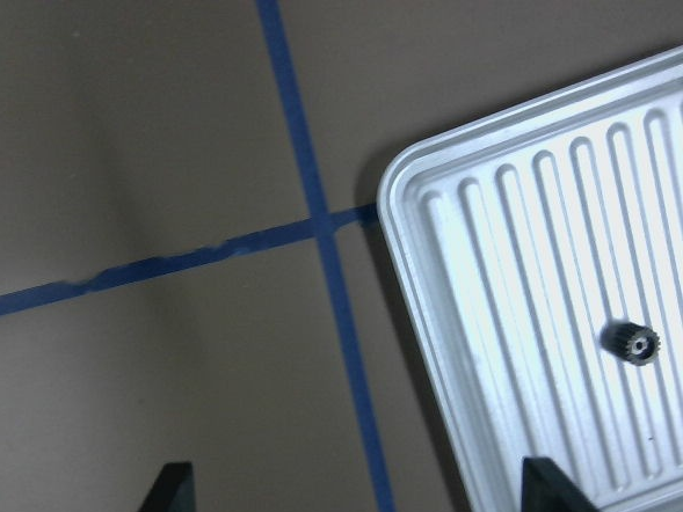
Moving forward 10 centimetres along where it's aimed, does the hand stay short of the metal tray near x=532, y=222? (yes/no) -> Yes.
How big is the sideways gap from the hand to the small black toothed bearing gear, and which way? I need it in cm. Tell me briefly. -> About 16.3 centimetres right.
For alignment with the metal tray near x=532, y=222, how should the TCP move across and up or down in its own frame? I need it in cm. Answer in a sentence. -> The gripper should go 10.4 centimetres right and 7.3 centimetres up.
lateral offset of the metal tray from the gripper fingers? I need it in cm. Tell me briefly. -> 10.4 centimetres right, roughly.
